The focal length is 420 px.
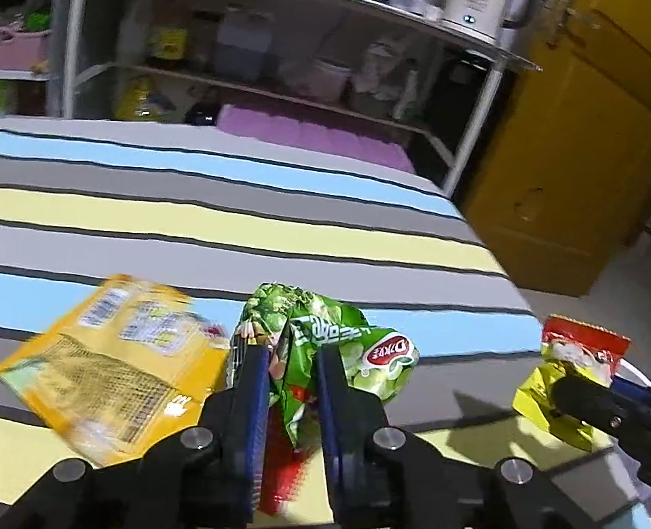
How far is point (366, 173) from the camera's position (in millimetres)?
489

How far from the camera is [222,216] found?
13.28 inches

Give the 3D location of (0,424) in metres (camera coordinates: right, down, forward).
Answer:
(-0.155, 0.080, 0.145)

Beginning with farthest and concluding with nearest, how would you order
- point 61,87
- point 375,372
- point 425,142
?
point 425,142 > point 61,87 > point 375,372

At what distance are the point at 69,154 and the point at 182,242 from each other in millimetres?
175

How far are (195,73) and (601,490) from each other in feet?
4.126

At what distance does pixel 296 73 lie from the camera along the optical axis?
1.124 m

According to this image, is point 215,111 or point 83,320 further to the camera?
point 215,111

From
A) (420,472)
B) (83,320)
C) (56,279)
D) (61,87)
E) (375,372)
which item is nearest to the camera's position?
(420,472)

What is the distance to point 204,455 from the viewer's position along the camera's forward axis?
0.228 ft

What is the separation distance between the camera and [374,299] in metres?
0.313

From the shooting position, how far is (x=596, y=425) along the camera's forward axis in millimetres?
145

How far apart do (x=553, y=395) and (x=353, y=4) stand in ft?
2.866

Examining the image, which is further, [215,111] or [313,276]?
[215,111]

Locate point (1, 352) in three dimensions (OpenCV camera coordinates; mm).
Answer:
(-176, 51, 174)

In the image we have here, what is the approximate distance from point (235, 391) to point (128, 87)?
133.5 centimetres

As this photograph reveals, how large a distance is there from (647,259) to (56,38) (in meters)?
3.513

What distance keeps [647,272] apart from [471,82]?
2.063 m

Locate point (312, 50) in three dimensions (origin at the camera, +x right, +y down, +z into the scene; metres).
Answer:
(-0.033, -0.683, 1.214)

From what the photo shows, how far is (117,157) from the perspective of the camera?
362 millimetres

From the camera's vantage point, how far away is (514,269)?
1381 mm

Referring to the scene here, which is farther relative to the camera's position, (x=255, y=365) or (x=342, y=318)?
(x=342, y=318)

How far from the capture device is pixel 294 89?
44.82 inches
